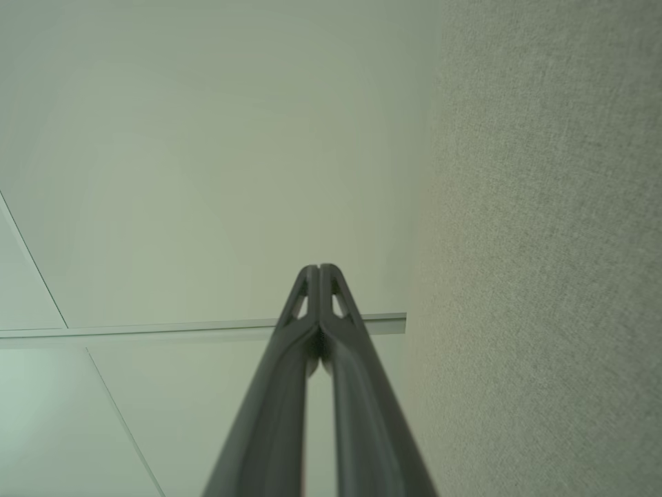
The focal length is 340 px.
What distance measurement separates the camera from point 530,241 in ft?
0.530

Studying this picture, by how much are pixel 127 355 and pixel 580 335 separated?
86.5cm

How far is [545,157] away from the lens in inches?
5.84

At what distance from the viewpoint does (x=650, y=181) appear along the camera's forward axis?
0.356 feet

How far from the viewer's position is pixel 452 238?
236 millimetres

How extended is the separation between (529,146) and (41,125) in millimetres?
679

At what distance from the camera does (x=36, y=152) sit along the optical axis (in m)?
0.530

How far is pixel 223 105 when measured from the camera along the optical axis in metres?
0.513

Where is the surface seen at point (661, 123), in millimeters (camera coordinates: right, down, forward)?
(98, -37, 103)

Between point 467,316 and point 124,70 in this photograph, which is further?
point 124,70

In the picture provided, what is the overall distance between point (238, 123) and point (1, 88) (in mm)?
378

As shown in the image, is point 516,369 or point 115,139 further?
point 115,139

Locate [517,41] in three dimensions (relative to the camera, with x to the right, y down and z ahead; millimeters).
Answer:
(85, -95, 159)

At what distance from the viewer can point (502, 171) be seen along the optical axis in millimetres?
177

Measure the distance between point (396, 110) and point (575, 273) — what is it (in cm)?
45.8

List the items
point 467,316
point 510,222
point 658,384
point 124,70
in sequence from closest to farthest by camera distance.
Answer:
point 658,384
point 510,222
point 467,316
point 124,70

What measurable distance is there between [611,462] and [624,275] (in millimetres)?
75

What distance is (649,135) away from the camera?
107 mm

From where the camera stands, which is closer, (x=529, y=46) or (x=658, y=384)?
(x=658, y=384)

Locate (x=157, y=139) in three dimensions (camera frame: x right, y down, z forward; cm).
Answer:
(-28.1, -17.7, 53.4)

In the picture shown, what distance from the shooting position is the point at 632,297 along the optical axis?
11.9cm

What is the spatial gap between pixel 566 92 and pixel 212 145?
50.7cm

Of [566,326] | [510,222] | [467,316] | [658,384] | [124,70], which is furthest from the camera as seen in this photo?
[124,70]
